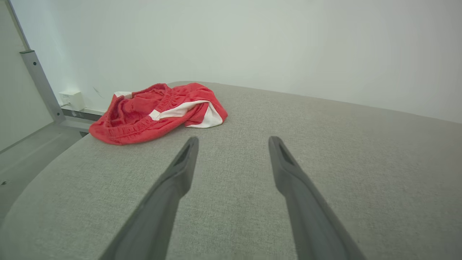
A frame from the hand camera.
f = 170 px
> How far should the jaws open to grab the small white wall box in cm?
Roughly 10.2 centimeters.
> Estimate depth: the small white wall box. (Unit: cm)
Roughly 80.8 centimeters.
